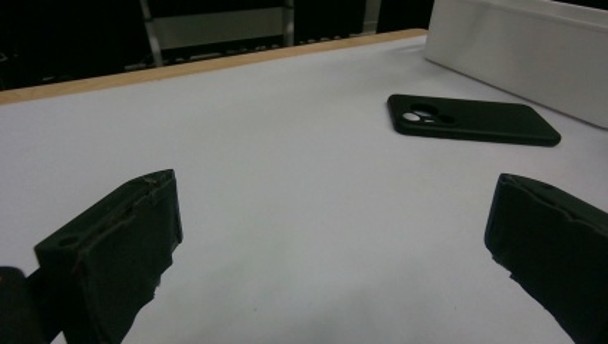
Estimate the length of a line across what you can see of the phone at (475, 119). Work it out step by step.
Real span ≈ 16.4 cm
Edges: (391, 113), (551, 126)
Apparent span = √((551 - 391)² + (126 - 113)²) = 161 px
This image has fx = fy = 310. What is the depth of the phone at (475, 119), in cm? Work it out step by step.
Distance from the camera = focal length · real span / apparent span = 310 · 16.4 / 161 = 31.6 cm
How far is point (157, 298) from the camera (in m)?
0.169
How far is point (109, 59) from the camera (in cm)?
146.5
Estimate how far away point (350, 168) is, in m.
0.265
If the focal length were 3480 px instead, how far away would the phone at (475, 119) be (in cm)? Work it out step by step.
Distance from the camera = focal length · real span / apparent span = 3480 · 16.4 / 161 = 354.5 cm
